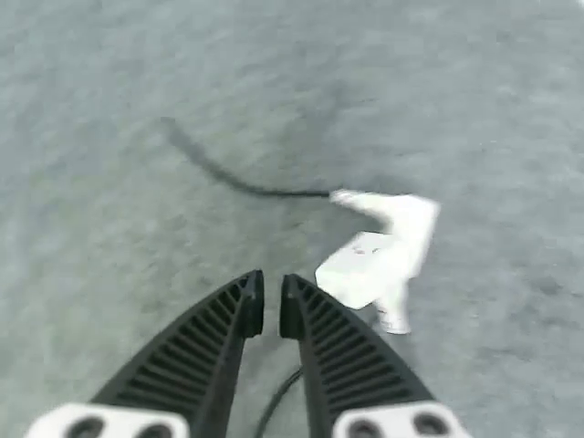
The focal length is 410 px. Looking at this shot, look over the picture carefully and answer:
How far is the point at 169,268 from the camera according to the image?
247mm

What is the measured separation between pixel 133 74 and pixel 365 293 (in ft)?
0.68

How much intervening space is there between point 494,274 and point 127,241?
224 millimetres

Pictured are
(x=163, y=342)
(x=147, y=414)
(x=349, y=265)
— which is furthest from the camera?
(x=349, y=265)

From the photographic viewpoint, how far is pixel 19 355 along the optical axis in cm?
23.6

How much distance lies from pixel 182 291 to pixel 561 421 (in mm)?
235

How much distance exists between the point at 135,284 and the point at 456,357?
19.2 centimetres

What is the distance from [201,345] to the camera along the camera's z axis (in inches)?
3.88

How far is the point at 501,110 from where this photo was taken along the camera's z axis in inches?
11.10

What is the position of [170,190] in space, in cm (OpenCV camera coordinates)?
(-7.3, -1.5, 25.8)

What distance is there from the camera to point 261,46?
28.7 centimetres

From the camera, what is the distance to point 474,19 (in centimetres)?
29.9

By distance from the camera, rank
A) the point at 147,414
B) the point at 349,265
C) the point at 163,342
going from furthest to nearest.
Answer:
the point at 349,265
the point at 163,342
the point at 147,414

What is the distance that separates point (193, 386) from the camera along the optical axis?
0.08 m

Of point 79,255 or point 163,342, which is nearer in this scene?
point 163,342

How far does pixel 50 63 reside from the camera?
280mm

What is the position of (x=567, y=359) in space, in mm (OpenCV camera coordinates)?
(167, 87, 248)

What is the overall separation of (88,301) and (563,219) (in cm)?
29.8

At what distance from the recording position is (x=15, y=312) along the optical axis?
241 mm

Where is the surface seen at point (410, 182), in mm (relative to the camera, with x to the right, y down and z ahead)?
(78, -20, 266)

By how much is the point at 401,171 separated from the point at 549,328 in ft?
0.43

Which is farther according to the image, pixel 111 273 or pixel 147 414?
pixel 111 273
